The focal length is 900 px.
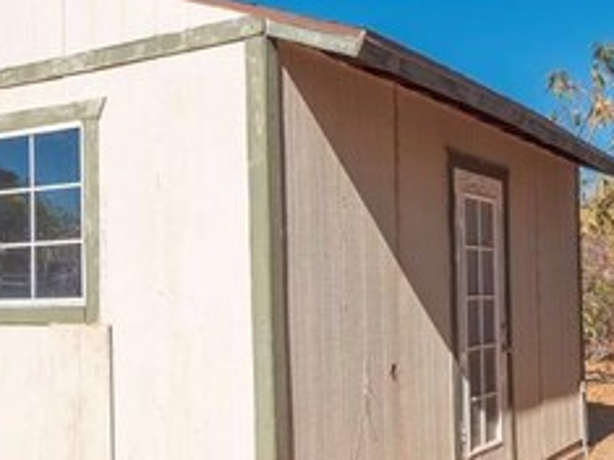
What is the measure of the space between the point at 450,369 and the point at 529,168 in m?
2.34

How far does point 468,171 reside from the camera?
20.4 ft

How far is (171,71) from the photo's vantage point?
14.5ft

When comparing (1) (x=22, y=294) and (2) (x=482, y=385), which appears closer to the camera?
(1) (x=22, y=294)

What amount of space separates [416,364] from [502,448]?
1.58 m

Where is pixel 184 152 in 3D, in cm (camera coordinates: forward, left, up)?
(435, 58, 36)

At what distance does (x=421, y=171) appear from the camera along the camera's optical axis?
555cm

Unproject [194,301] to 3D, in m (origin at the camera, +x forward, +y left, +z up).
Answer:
(4.25, 0.53, -0.34)

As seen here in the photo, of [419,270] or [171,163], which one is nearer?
[171,163]

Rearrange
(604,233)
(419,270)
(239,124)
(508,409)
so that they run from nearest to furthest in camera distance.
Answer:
(239,124), (419,270), (508,409), (604,233)

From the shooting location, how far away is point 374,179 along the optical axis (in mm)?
5009

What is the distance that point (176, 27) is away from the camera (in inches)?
174

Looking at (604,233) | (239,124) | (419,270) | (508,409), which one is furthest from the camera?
(604,233)

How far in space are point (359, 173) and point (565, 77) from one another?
1290 centimetres

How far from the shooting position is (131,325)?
14.5 feet

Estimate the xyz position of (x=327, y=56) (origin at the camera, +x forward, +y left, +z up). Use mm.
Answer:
(4580, -109, 864)

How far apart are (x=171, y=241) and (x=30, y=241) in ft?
3.10

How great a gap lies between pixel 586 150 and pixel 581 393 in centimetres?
224

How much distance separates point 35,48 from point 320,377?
232 centimetres

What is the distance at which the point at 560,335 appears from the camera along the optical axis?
304 inches

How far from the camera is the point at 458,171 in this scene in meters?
6.06

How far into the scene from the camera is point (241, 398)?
13.3 ft

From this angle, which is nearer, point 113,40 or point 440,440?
point 113,40
